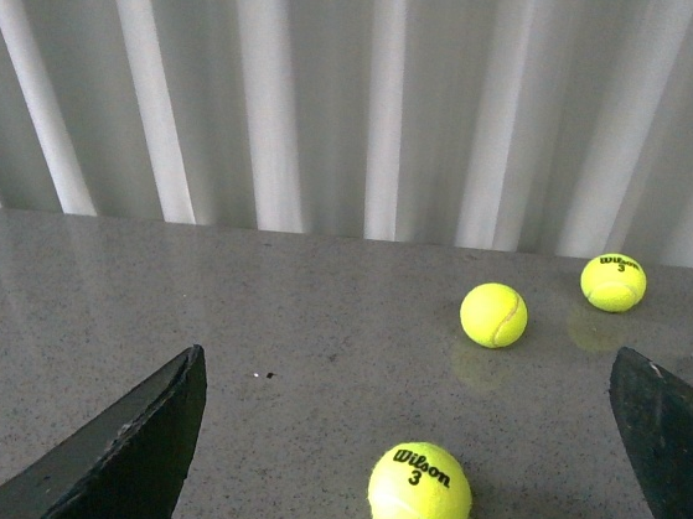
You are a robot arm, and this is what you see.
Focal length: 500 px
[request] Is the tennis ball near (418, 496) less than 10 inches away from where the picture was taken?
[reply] No.
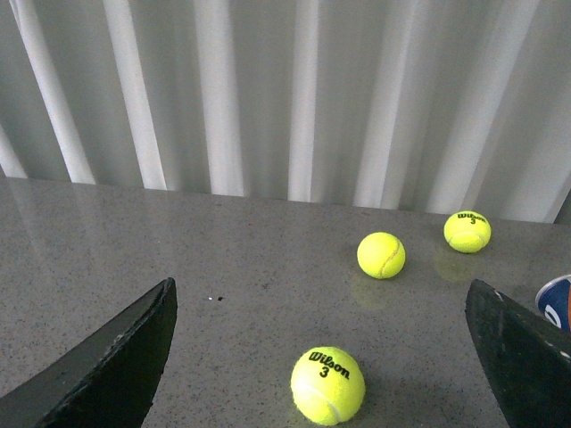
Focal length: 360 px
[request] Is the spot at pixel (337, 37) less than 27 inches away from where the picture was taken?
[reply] Yes.
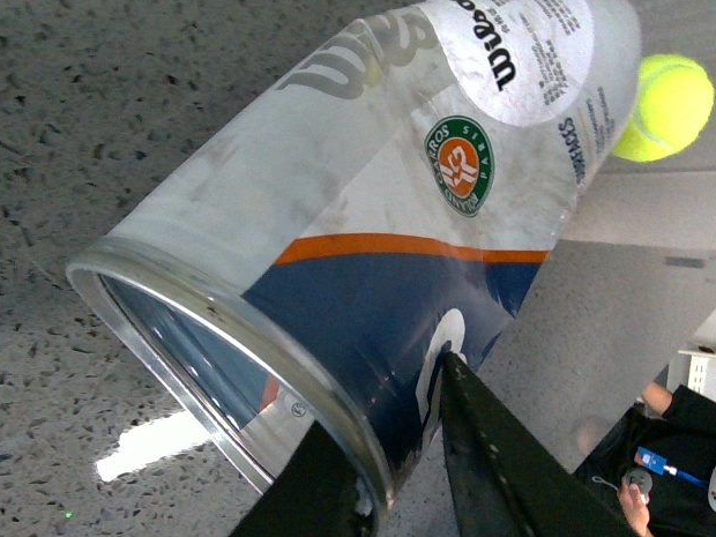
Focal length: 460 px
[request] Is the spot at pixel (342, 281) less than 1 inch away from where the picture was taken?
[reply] No.
